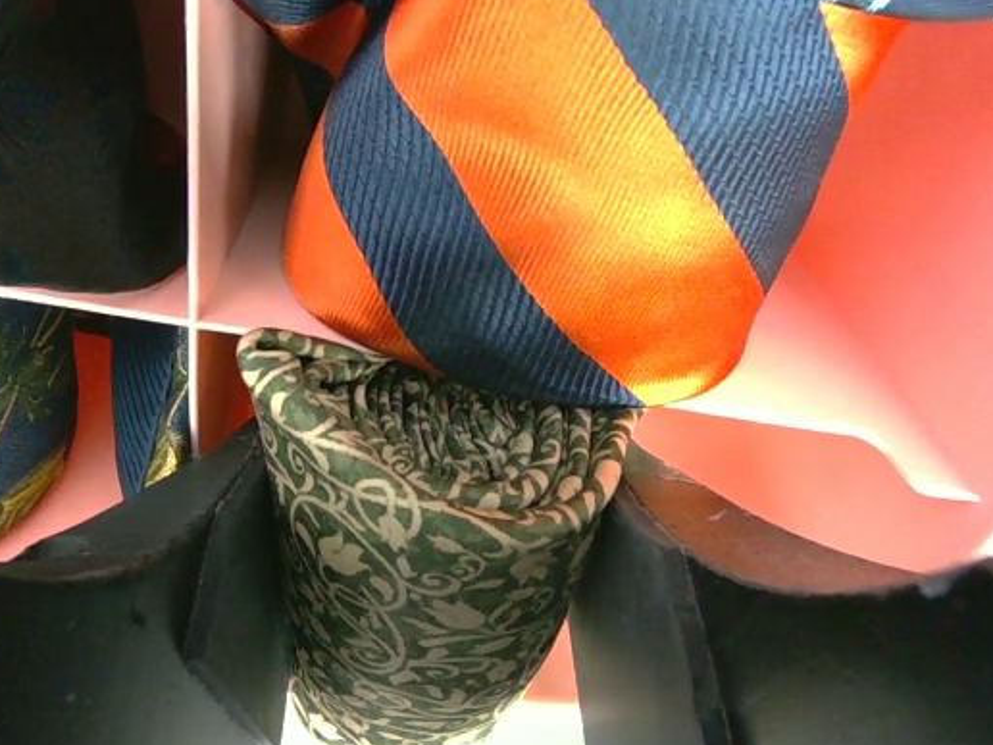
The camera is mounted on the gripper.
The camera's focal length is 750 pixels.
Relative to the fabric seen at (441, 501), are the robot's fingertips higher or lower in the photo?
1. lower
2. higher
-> 2. higher
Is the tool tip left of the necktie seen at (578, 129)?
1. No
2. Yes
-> 2. Yes
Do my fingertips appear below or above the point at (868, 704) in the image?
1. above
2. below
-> 1. above
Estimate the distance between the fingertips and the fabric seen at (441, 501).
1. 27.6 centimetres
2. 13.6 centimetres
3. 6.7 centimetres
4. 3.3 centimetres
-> 3. 6.7 centimetres
